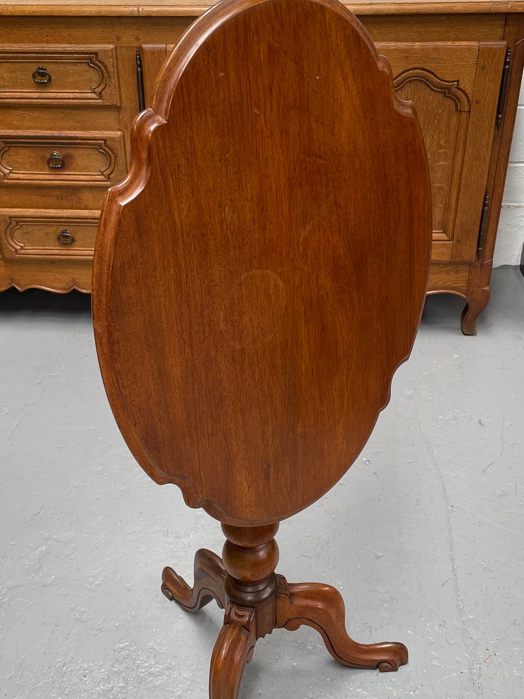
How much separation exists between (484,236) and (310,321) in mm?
1719

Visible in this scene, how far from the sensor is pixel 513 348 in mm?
2737

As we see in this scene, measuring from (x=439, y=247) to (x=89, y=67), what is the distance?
1.27 meters

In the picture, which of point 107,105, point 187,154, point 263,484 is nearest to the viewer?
point 187,154

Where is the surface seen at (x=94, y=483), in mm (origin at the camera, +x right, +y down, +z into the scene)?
(-445, 357, 2115)

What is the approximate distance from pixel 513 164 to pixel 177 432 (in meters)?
2.52

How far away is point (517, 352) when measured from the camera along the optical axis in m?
2.71

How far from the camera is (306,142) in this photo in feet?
3.42

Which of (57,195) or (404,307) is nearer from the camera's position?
(404,307)

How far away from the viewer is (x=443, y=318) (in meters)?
2.97

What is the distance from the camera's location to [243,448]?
1.16 metres

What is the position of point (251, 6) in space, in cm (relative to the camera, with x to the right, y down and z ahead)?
(-1, -40, 93)

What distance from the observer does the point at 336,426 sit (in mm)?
1280

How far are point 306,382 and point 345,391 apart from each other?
0.10 metres

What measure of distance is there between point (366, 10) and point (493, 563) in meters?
1.57

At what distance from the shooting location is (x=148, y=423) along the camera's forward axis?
1055 mm

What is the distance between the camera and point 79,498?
6.77 ft

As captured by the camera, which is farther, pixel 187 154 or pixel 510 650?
pixel 510 650

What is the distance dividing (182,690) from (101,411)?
3.35 feet

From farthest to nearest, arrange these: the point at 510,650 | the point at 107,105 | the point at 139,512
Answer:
the point at 107,105 > the point at 139,512 > the point at 510,650

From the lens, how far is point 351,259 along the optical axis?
1163 millimetres

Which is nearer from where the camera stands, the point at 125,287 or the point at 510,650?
the point at 125,287

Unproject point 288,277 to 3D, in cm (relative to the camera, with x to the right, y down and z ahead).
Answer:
(4, -10, 110)
